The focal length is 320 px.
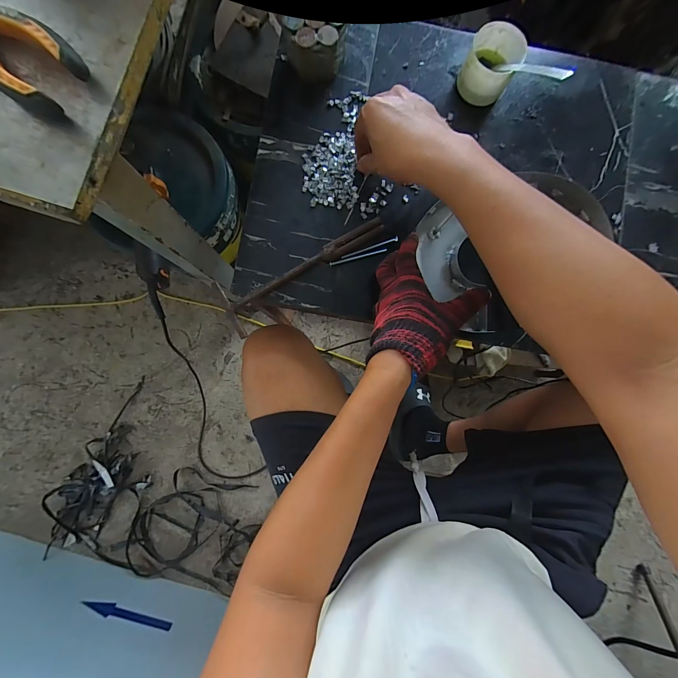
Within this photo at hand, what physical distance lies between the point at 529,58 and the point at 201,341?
951 mm

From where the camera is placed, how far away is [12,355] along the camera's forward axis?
940 mm

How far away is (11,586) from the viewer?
2.570ft

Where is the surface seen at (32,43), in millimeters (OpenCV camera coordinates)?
(-219, -211, 230)

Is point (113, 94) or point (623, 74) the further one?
point (623, 74)

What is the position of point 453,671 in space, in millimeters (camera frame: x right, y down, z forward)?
(82, 237, 231)

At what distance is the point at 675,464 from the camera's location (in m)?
0.188

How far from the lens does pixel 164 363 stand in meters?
0.971

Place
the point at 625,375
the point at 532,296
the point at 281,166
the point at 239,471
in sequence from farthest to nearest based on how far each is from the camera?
the point at 239,471
the point at 281,166
the point at 532,296
the point at 625,375

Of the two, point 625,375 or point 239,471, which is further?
point 239,471

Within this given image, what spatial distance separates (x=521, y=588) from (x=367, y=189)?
1.501ft

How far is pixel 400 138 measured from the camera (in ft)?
1.002

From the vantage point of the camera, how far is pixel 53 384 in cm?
94.6

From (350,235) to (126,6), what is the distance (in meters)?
0.268

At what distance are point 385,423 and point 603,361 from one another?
181mm

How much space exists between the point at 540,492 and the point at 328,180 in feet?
1.680

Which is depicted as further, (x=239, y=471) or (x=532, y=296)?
(x=239, y=471)

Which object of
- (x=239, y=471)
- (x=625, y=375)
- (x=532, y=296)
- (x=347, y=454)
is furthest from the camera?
(x=239, y=471)

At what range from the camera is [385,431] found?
1.063ft

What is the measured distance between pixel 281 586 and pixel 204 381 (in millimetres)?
771

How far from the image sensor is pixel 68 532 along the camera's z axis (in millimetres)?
905

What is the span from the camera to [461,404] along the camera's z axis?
1.009 meters

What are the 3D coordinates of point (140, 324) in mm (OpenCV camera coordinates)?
(-598, -45, 975)
